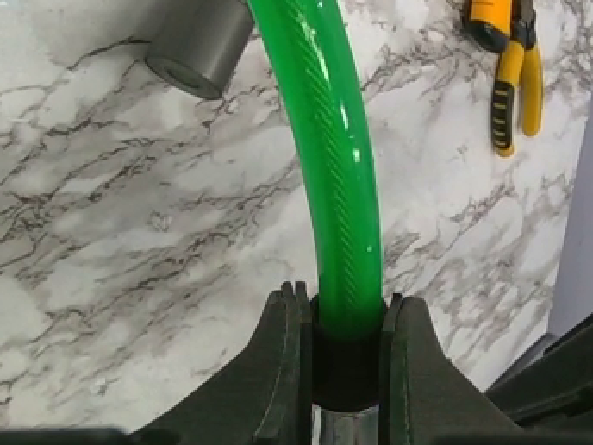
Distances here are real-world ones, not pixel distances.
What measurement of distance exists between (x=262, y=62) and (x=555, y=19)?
319 mm

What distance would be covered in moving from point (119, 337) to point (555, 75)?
0.421 m

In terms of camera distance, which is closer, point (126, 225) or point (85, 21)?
point (85, 21)

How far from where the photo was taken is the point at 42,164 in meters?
0.232

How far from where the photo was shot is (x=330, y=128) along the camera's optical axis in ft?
0.360

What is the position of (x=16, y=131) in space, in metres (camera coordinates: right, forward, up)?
(-0.086, 0.223, 0.028)

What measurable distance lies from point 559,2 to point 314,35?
472 mm

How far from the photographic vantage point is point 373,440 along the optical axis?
131 millimetres

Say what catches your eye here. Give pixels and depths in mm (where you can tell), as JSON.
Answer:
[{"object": "green cable", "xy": [331, 149]}, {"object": "grey cylinder", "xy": [202, 45], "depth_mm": 225}]

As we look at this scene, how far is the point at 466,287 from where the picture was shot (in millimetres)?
520

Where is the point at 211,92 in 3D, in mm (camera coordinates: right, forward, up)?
(-28, 236, 44)

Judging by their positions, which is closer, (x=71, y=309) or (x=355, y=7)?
(x=71, y=309)

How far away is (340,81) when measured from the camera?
10.7cm

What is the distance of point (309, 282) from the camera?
0.361 metres

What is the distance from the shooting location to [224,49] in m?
0.230

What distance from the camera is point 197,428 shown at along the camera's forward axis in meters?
0.078

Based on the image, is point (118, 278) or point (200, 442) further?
point (118, 278)

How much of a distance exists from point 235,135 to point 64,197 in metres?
0.078
